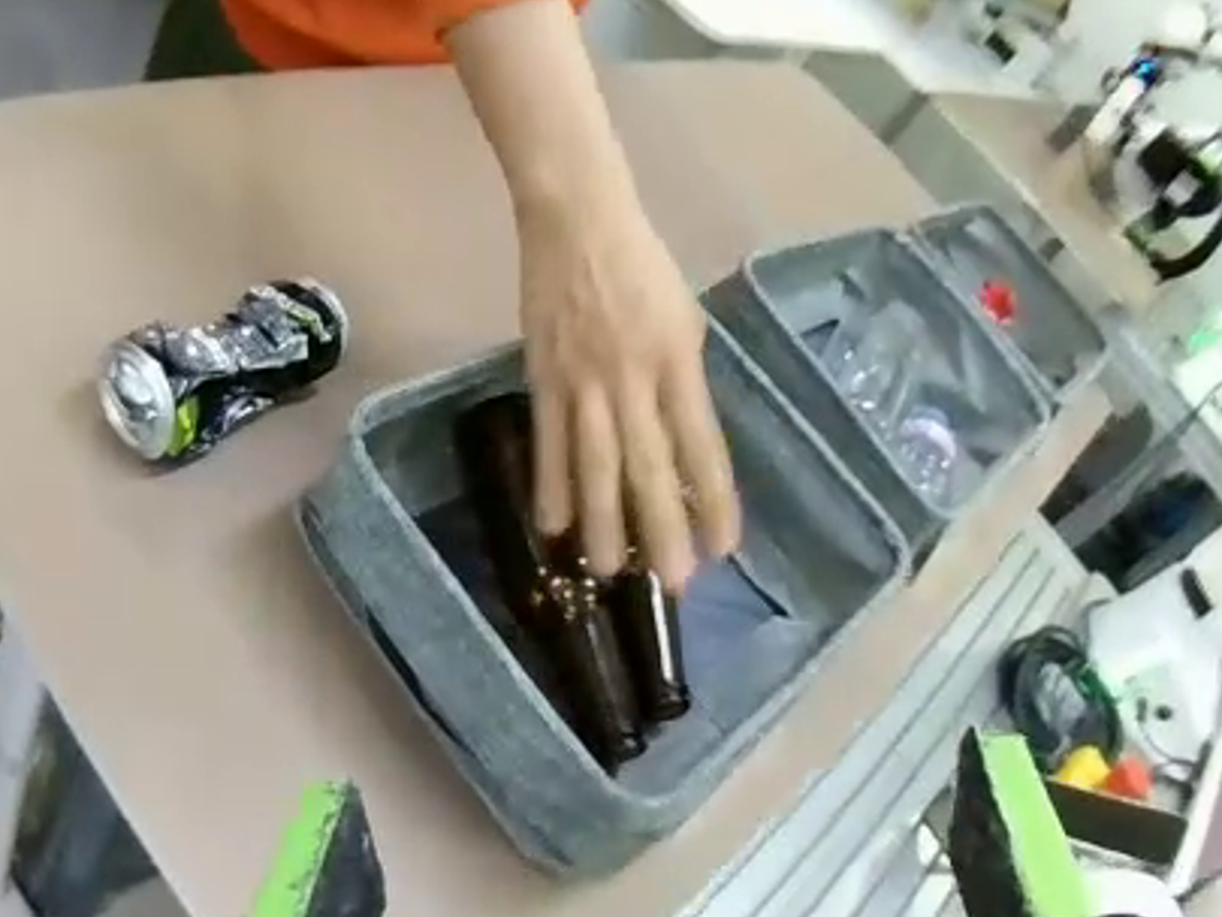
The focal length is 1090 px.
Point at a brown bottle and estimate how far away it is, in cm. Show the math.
Pixel: (550, 592)
Edges: (480, 406), (618, 766)
Size in pixels = √((618 − 480)² + (766 − 406)²) = 386 px
True size ≈ 19.6 cm
Depth = focal length × true size / size in pixels = 1090 × 19.6 / 386 = 55.3 cm
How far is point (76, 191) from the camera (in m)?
0.592
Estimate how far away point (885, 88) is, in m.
1.899
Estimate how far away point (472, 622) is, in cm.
44.1
